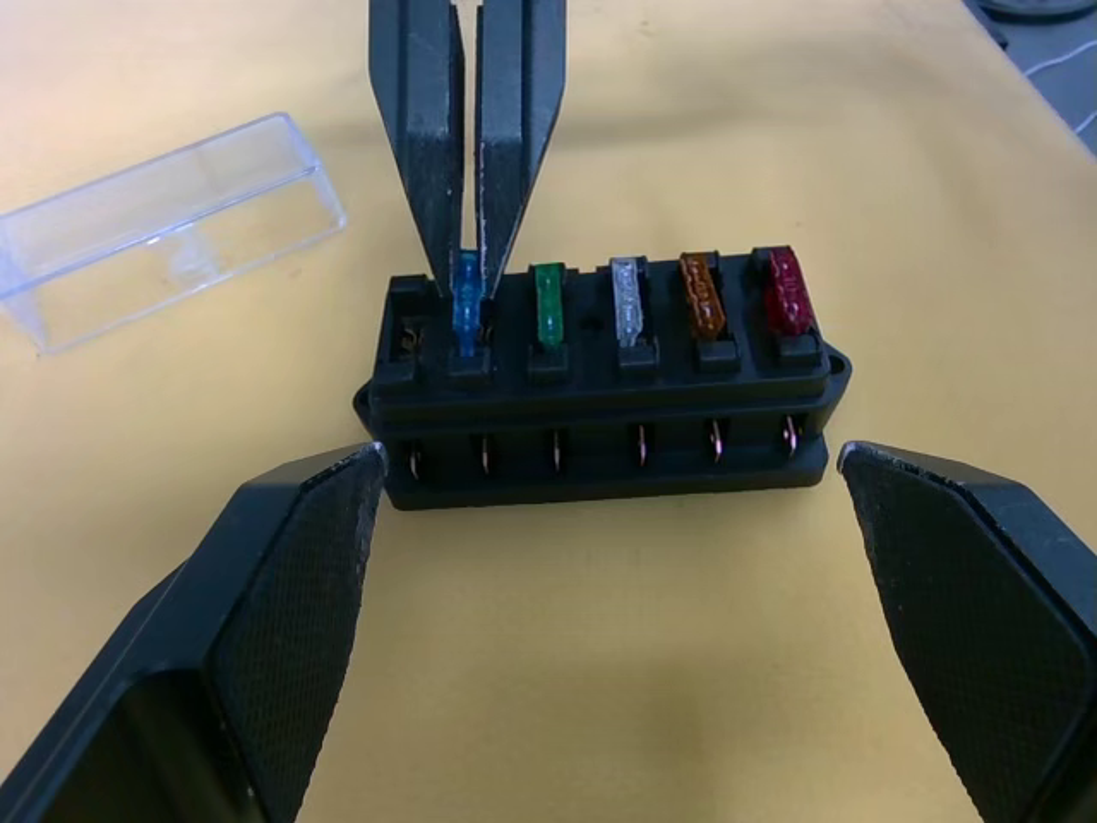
<question>Okay, and how long is the fuse box? In mm, please.</question>
<answer>106 mm.</answer>
<question>Determine the physical width of the fuse box. In mm, please.</question>
<answer>48 mm.</answer>
